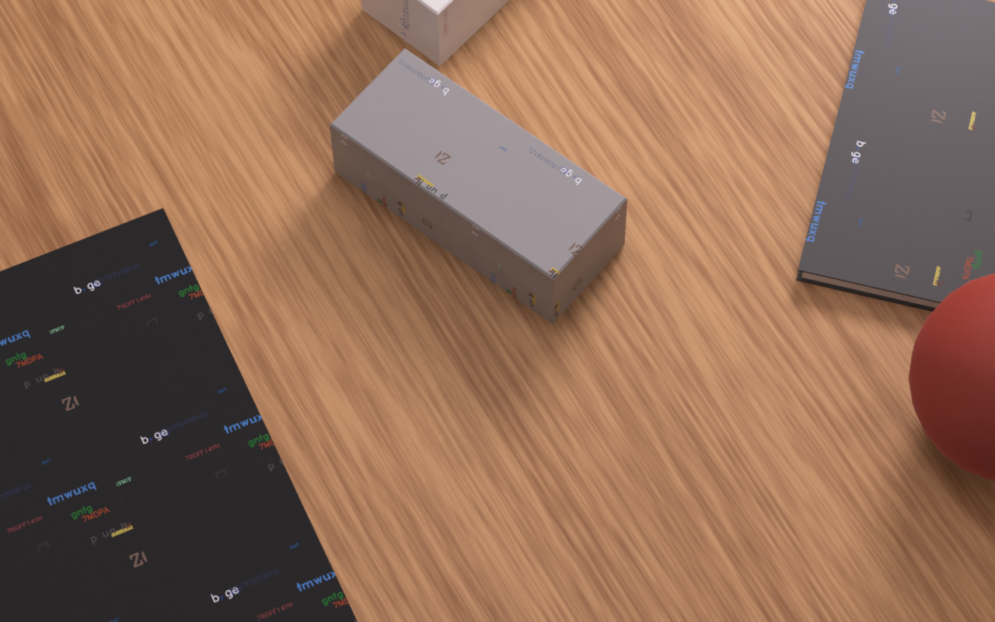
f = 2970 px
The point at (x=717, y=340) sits 118.7 centimetres from the camera.
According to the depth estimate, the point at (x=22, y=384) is 114.9 centimetres from the camera.
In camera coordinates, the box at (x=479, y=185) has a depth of 117.9 centimetres.
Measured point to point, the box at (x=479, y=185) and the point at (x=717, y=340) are 11.4 centimetres apart.
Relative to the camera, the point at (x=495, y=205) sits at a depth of 117.4 centimetres.
